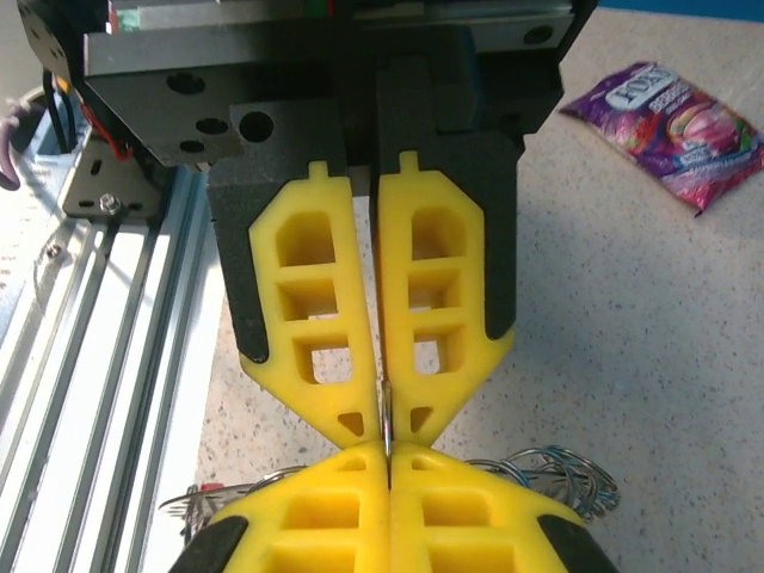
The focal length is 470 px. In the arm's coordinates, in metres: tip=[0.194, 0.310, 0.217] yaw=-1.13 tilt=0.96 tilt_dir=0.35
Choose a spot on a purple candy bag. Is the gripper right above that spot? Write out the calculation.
Purple candy bag: pixel (683, 136)
Spot straight below the gripper: (346, 518)
Gap right in the image ≈ 0.287 m
Gap up in the image ≈ 0.300 m
Image right, in the arm's axes = (cos(yaw), sin(yaw)) = (cos(-1.13), sin(-1.13)) = (0.427, -0.904)
Image up, in the arm's axes = (-sin(yaw), cos(yaw)) = (0.904, 0.427)
Move = gap right · image right + gap up · image up = 0.287 · (0.427, -0.904) + 0.300 · (0.904, 0.427) = (0.394, -0.131) m
New position = tip + move = (0.194, 0.310) + (0.394, -0.131) = (0.588, 0.179) m
Distance to move = √(0.394² + (-0.131)²) = 0.415 m
Lined up (within 0.02 m)? 0.415 ≥ 0.02, so no
